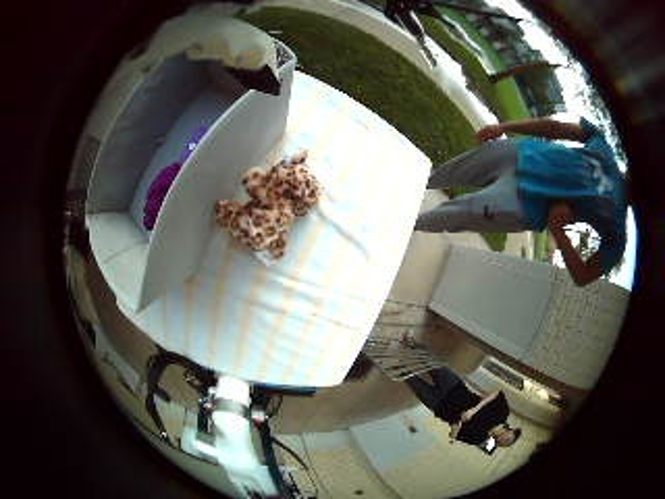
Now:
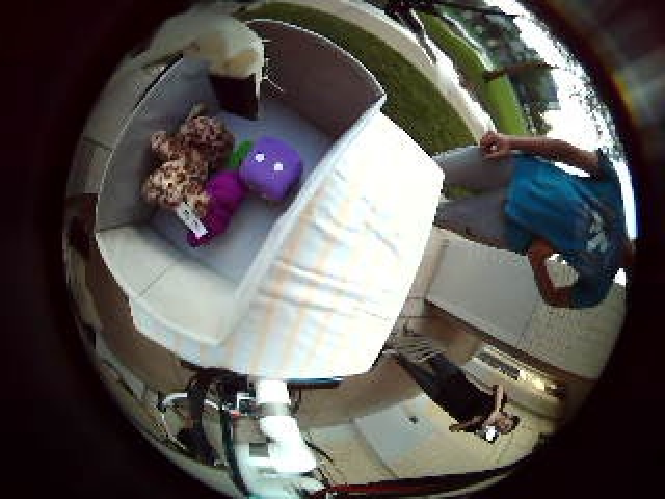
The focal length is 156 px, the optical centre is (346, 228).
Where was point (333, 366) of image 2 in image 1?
[293, 372]
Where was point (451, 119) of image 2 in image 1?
[455, 119]
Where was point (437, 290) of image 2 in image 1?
[439, 297]
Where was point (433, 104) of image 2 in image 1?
[435, 104]
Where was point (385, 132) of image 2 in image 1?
[350, 114]
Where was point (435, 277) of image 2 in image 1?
[438, 284]
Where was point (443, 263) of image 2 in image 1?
[446, 269]
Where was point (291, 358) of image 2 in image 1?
[245, 358]
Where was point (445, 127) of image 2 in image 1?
[449, 127]
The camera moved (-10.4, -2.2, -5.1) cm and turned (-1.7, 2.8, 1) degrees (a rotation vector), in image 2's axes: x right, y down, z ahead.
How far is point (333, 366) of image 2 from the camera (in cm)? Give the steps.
In image 1: (293, 372)
Lens distortion: too large to triangulate
Depth ≈ 34.9 cm
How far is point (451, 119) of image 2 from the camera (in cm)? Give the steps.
In image 1: (455, 119)
Lens distortion: too large to triangulate
Depth ≈ 156.8 cm
